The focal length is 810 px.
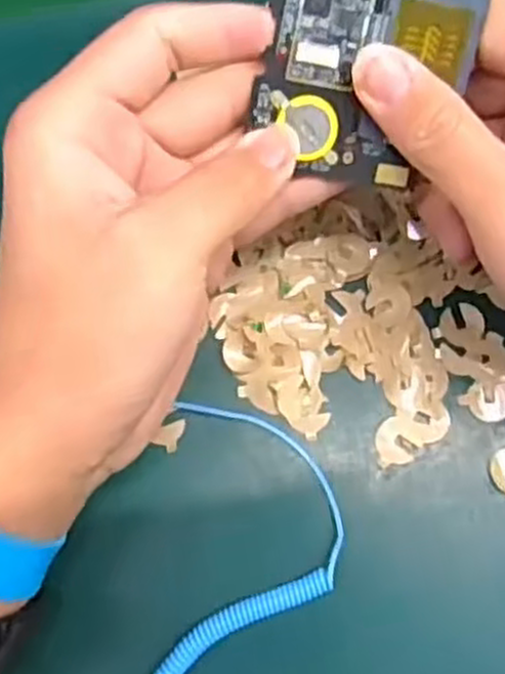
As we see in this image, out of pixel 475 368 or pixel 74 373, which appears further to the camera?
pixel 475 368

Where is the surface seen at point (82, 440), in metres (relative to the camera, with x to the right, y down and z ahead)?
(-0.047, 0.028, 0.223)

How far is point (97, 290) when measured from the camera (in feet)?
0.686

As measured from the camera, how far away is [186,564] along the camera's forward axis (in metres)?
0.311

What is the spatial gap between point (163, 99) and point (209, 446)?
13.5 cm

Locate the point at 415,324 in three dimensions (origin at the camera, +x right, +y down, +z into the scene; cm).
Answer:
(6.5, -0.5, 32.1)

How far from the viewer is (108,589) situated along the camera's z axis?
306mm

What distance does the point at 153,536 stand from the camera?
31.1 centimetres

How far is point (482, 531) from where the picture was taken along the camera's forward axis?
1.008 ft

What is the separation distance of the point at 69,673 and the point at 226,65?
8.69 inches

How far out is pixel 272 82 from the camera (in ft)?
0.819

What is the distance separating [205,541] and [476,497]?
0.345 feet

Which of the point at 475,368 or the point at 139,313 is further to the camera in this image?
the point at 475,368

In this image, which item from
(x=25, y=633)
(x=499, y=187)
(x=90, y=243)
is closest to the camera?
(x=90, y=243)

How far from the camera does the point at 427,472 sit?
311 millimetres

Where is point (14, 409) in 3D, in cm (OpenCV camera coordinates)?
(-6.3, 1.9, 21.7)

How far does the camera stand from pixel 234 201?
227 mm

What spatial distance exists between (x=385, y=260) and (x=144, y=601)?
16.2cm

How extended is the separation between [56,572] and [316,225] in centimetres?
16.7

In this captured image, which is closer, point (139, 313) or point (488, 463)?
point (139, 313)

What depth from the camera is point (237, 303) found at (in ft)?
1.066

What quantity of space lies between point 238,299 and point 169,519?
0.295ft

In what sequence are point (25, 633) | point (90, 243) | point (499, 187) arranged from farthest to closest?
point (25, 633) → point (499, 187) → point (90, 243)
